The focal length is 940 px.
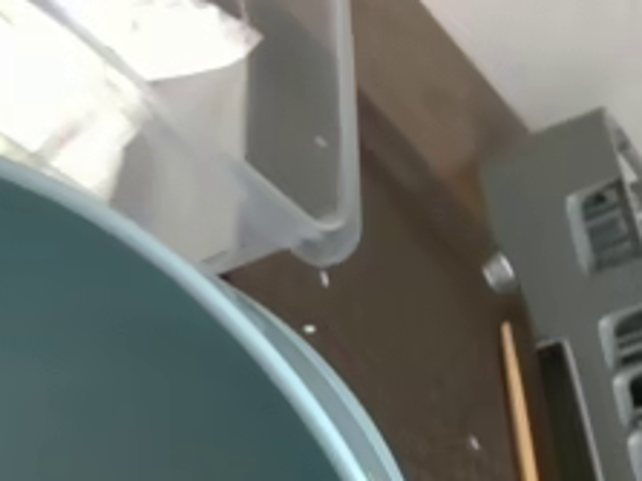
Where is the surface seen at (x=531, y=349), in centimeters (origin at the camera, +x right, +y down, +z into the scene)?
(14.1, 7.3, 61.2)

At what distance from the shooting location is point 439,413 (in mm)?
464

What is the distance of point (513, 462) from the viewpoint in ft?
1.729

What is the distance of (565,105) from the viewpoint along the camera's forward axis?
84.3 centimetres

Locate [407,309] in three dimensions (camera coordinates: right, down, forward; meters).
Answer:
(0.046, 0.036, 0.481)

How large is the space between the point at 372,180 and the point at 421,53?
201 mm

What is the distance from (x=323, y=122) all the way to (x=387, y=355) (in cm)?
20.6

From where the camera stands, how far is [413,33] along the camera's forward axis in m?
0.669

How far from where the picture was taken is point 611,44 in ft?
2.558

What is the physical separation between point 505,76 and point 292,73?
1.826ft

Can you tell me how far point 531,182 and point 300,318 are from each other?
1.052 ft

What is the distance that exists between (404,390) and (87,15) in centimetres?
23.6

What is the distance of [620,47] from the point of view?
0.781 m

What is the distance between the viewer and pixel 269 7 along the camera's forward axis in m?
0.295

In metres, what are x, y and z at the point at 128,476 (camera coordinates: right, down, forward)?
(-0.026, 0.033, 0.131)

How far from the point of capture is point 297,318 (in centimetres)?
38.6

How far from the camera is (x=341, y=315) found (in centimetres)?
41.8
